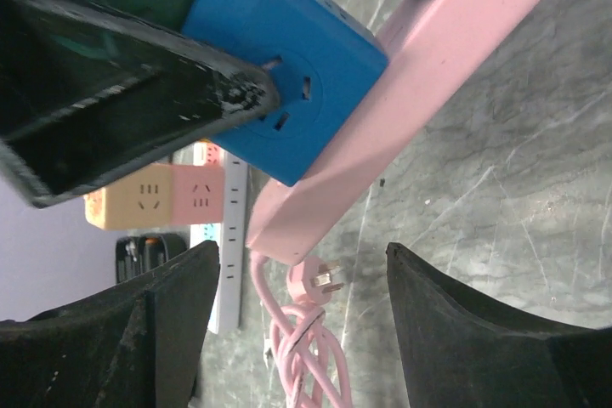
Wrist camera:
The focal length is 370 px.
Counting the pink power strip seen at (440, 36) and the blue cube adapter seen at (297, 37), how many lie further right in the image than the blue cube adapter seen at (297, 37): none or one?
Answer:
One
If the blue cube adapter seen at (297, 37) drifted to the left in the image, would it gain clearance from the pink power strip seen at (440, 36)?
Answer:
Yes
